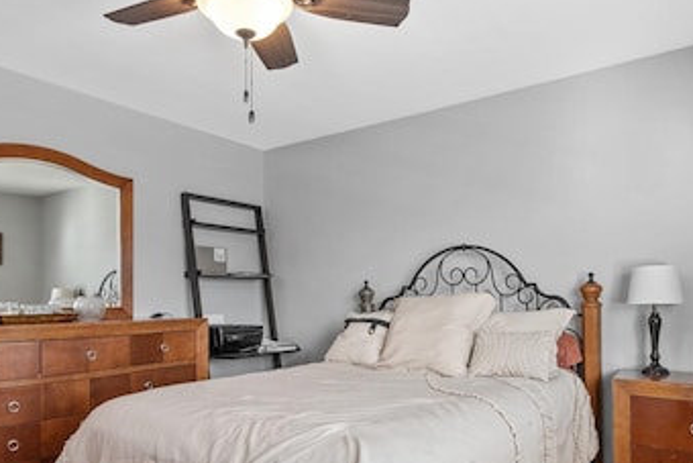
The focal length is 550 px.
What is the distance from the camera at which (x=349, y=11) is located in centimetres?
216

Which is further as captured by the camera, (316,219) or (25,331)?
(316,219)

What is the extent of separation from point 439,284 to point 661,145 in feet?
5.04

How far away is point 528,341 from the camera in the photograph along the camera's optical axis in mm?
2718

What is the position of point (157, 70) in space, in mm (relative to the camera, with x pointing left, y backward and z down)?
(1070, -3330, -889)

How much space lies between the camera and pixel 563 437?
230 centimetres

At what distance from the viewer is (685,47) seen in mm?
3018

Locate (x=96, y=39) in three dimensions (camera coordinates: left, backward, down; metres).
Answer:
(1.25, -2.98, -0.94)

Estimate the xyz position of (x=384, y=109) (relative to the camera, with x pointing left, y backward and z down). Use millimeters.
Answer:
(-267, -3929, -811)

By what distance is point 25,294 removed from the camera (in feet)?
10.5

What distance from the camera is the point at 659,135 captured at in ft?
9.95

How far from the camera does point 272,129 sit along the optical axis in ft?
14.3

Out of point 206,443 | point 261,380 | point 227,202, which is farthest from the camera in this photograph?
point 227,202

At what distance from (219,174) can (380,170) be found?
131cm

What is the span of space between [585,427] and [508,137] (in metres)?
1.83

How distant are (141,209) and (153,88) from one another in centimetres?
82

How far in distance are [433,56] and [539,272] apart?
140cm

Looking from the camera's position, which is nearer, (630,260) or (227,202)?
(630,260)

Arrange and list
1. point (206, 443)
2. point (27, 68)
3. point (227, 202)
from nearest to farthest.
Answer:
point (206, 443), point (27, 68), point (227, 202)

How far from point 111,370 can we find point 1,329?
0.60 meters

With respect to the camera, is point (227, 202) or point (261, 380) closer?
point (261, 380)

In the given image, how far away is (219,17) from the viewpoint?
6.44ft

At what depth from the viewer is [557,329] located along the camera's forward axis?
280 cm
